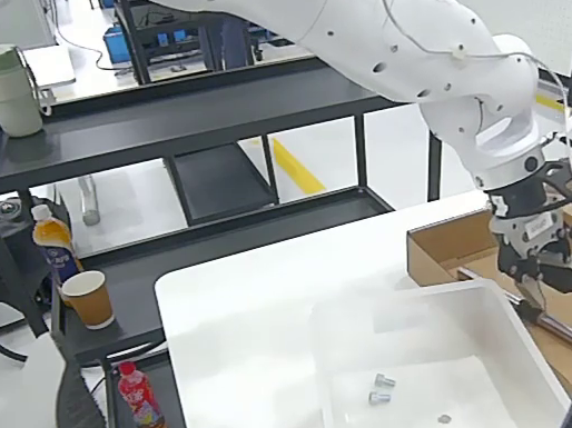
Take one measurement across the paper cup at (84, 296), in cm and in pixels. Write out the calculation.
Actual span ~ 11.9 cm
Edges: (78, 274), (94, 329)
Apparent span = sqrt((94 - 78)**2 + (329 - 274)**2) = 57 px
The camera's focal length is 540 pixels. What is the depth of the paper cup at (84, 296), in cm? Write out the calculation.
Distance from the camera = focal length * actual span / apparent span = 540 * 11.9 / 57 = 112.7 cm
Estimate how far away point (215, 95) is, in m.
1.091
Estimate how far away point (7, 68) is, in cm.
93.2
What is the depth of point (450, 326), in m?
0.581
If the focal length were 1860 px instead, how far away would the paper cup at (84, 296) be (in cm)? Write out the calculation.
Distance from the camera = focal length * actual span / apparent span = 1860 * 11.9 / 57 = 388.3 cm
